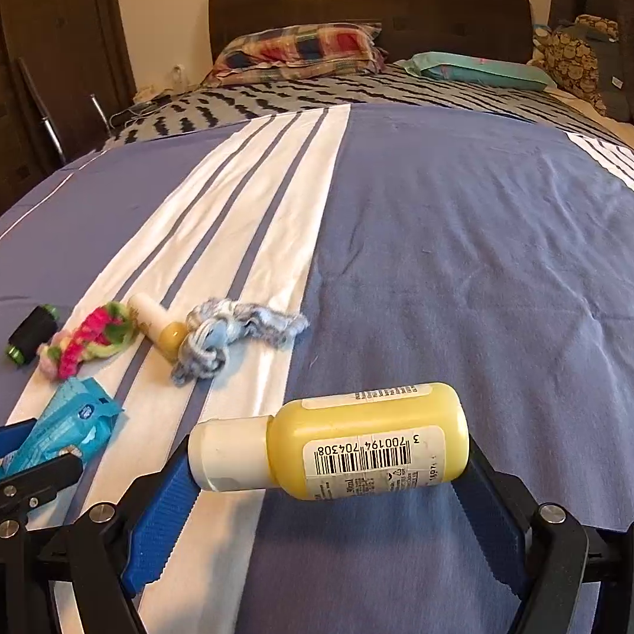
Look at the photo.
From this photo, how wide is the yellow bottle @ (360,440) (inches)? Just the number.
1.1
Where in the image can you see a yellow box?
No yellow box in this image.
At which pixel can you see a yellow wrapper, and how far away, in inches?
Not in this picture.
